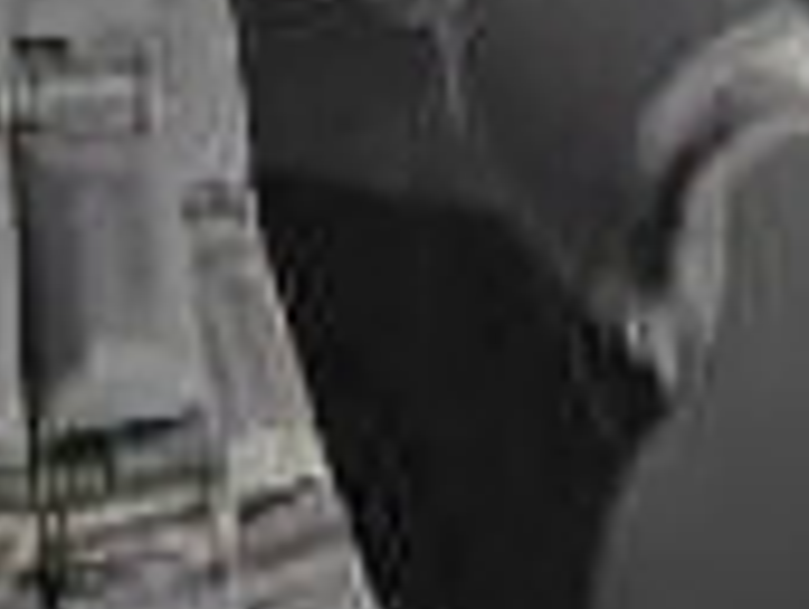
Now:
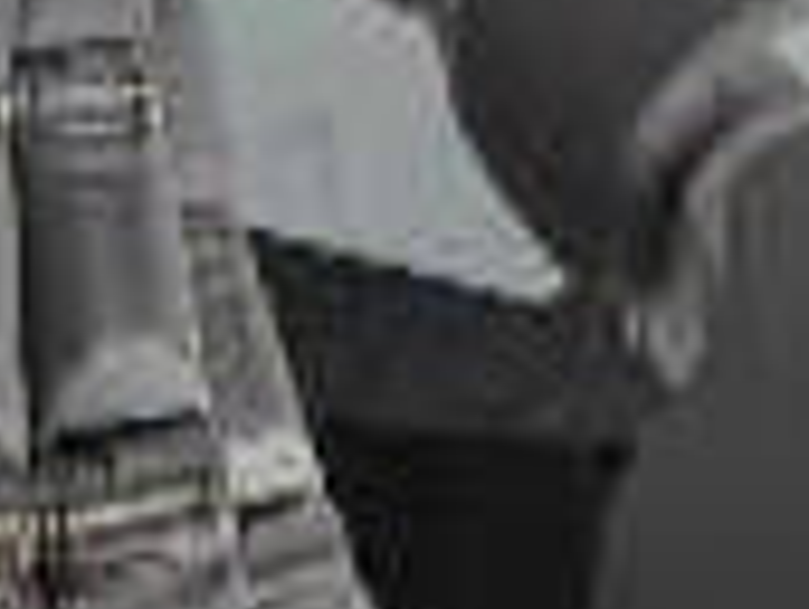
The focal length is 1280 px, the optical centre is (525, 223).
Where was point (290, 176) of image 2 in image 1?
out of view
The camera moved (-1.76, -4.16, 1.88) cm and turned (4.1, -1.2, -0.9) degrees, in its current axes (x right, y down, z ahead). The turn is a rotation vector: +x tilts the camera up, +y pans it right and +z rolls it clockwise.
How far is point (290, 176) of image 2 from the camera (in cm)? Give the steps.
Match in image 1: out of view, so can't triangulate
Estimated depth ≈ 26.1 cm
